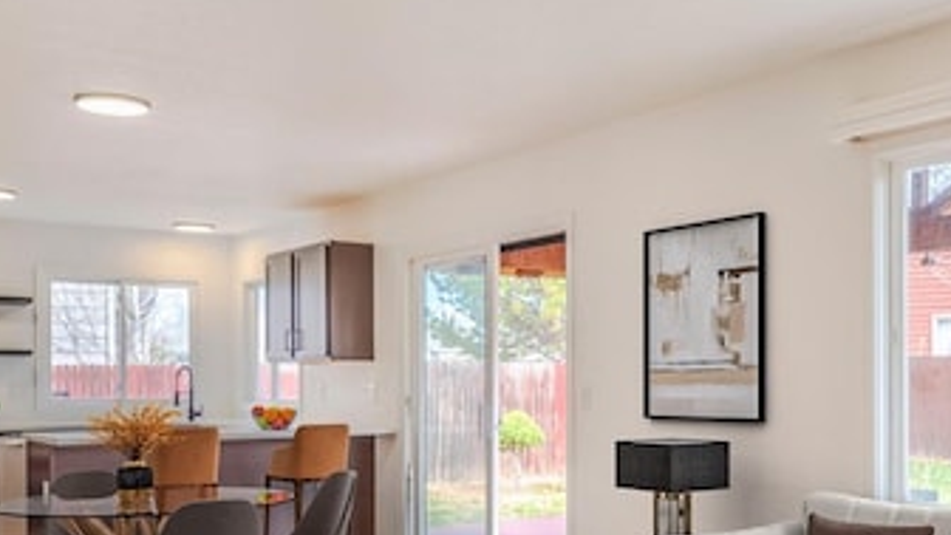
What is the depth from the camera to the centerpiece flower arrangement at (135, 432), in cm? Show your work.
Edge pixels: (90, 426), (175, 426)
True span across the view: about 37.1 cm
Span in the image = 175 - 90 = 85 px
Focal length: about 1130 px
Distance = focal length * true span / span in the image = 1130 * 37.1 / 85 = 493.2 cm
